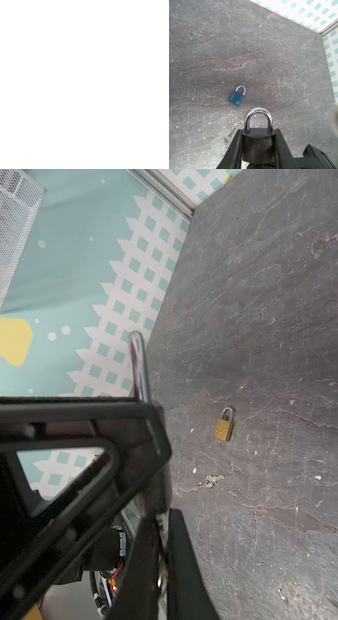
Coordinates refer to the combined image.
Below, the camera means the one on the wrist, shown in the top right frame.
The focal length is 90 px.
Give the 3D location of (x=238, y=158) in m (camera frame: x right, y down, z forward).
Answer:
(-0.011, 0.054, 0.075)

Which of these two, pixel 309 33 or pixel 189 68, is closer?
pixel 189 68

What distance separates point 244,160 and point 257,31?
418mm

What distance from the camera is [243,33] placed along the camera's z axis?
1.213 ft

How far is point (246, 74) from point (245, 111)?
12.0 centimetres

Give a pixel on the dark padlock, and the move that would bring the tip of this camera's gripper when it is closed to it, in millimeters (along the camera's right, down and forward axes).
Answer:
(257, 144), offset (1, -2, -17)

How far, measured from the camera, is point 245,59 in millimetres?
350

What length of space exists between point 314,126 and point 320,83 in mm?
210

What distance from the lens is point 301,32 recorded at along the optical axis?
0.52 metres

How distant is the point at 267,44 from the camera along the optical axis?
40.4 centimetres

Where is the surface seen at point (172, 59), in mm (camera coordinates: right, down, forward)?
(-222, -66, 267)

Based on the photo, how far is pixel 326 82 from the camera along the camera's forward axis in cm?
50.0

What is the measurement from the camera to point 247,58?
1.160 feet

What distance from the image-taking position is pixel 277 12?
509 mm

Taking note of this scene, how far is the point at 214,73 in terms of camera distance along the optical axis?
298 millimetres

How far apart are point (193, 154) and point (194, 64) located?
220mm

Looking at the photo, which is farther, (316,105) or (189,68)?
(316,105)

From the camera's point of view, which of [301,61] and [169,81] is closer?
[169,81]
